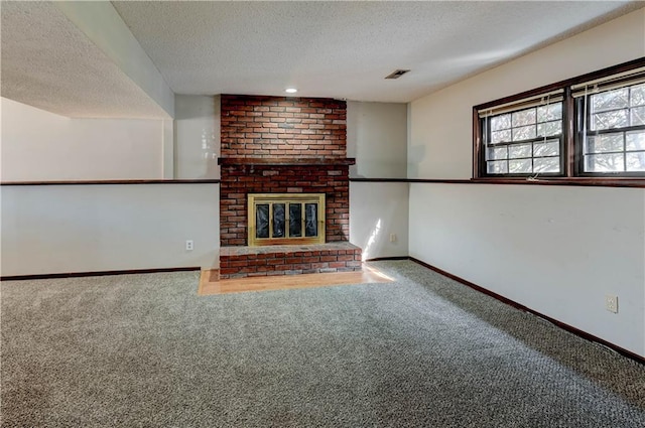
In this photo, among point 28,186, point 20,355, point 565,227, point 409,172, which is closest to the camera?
point 20,355

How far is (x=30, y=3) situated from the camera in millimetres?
1744

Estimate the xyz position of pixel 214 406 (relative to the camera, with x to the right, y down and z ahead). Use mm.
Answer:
(-535, 951, 1948)

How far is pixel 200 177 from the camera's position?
491cm

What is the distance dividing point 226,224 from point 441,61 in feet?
10.0

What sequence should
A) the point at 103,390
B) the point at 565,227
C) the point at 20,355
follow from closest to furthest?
1. the point at 103,390
2. the point at 20,355
3. the point at 565,227

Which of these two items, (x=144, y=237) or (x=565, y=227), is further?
(x=144, y=237)

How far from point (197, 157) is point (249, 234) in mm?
1150

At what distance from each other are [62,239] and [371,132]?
3996 mm

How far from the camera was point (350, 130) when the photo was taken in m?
5.34

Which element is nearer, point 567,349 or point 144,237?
point 567,349

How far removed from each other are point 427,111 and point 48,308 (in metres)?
4.55

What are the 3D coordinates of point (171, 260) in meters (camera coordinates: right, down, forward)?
(-1.82, 0.56, 4.77)

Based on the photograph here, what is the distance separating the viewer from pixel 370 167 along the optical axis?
543 cm

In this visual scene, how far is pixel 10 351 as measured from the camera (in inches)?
100

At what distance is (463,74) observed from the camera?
13.0ft

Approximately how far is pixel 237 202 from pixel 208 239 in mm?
572

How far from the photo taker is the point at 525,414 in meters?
1.88

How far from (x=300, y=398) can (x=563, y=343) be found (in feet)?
6.21

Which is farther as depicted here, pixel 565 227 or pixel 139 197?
pixel 139 197

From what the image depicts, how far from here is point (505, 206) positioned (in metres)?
3.61

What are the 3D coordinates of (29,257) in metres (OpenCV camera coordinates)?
(-3.28, 0.49, 4.42)

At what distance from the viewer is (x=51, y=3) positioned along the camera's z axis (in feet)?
5.78
